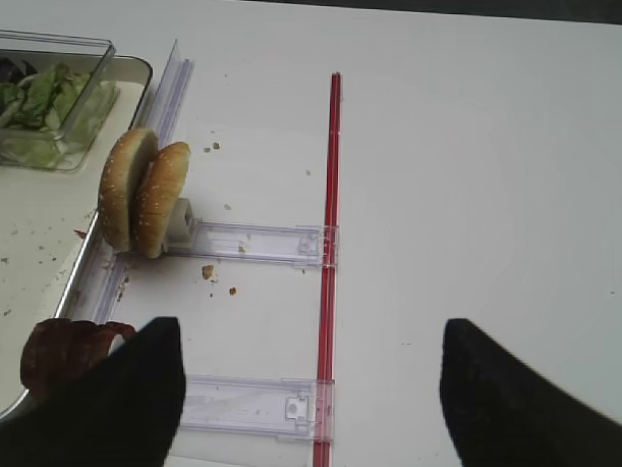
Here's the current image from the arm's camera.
Which is nearer to the camera, would you say: the meat patties at x=61, y=355 or the bun halves at x=143, y=199? The meat patties.
how far is the tray at x=25, y=297 from pixel x=147, y=32 in real life
Roughly is fine. ~35cm.
Let me know the depth of the tray at x=25, y=297. Roughly is fine. ~37cm.
